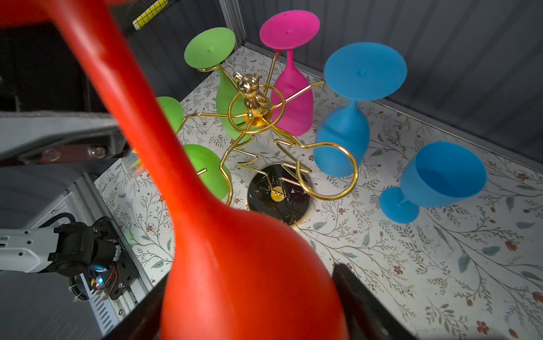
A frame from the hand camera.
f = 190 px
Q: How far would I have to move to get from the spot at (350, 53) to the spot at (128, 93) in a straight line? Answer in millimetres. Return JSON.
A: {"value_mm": 233}
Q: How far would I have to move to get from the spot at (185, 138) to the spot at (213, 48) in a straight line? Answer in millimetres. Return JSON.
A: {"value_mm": 400}
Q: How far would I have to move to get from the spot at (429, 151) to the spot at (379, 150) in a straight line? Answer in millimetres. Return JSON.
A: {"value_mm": 176}
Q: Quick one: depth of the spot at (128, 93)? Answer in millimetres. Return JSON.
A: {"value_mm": 34}
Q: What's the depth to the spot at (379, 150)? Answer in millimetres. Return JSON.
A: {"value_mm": 473}
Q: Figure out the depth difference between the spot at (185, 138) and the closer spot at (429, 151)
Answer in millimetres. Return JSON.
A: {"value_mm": 315}
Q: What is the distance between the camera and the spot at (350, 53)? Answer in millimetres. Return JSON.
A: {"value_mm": 205}
